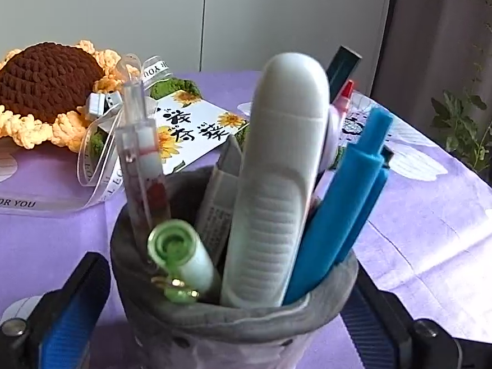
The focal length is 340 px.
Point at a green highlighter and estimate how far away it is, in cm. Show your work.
Location: (177, 250)
Endpoints: (165, 271), (208, 254)
Span in the image = sqrt((208 - 165)^2 + (271 - 254)^2) = 46 px
Physical span: about 1.1 cm
Distance = focal length * physical span / span in the image = 340 * 1.1 / 46 = 8.1 cm
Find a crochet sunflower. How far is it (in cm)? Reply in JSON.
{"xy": [27, 98], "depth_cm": 27.6}
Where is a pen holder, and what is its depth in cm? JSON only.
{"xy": [215, 364], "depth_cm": 8.2}
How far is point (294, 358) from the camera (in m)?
0.09
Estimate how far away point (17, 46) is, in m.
0.55
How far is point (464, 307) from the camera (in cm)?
18.0
